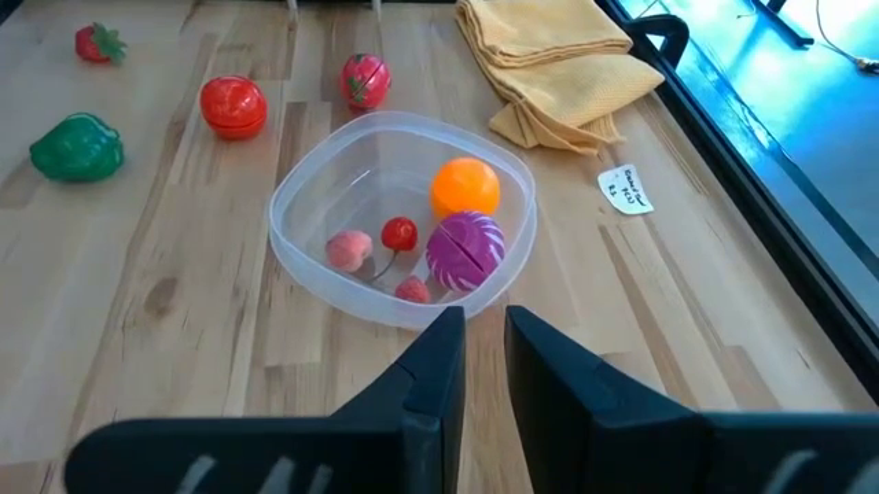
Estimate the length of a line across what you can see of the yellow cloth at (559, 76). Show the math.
Physical size ≈ 19.6 cm
Endpoints: (488, 76), (661, 76)
Apparent size = 661 - 488 = 173 px
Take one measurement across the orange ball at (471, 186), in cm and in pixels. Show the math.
Physical size ≈ 5.4 cm
Endpoints: (430, 190), (499, 184)
Apparent size = √((499 - 430)² + (190 - 184)²) = 69 px
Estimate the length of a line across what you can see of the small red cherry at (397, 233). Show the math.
Physical size ≈ 2.6 cm
Endpoints: (381, 233), (416, 233)
Apparent size = 416 - 381 = 35 px
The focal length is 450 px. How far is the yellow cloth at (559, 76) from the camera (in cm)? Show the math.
Depth = focal length × physical size / apparent size = 450 × 19.6 / 173 = 51.0 cm
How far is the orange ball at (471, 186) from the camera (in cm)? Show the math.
Depth = focal length × physical size / apparent size = 450 × 5.4 / 69 = 35.2 cm
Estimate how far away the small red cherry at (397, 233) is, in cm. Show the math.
Depth = focal length × physical size / apparent size = 450 × 2.6 / 35 = 33.4 cm
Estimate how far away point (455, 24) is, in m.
0.583
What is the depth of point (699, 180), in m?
0.429
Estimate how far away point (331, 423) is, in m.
0.036
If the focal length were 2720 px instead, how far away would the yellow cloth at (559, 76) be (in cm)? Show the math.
Depth = focal length × physical size / apparent size = 2720 × 19.6 / 173 = 308.2 cm
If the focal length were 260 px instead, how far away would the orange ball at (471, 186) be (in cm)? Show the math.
Depth = focal length × physical size / apparent size = 260 × 5.4 / 69 = 20.3 cm
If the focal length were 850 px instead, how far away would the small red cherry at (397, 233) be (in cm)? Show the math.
Depth = focal length × physical size / apparent size = 850 × 2.6 / 35 = 63.1 cm
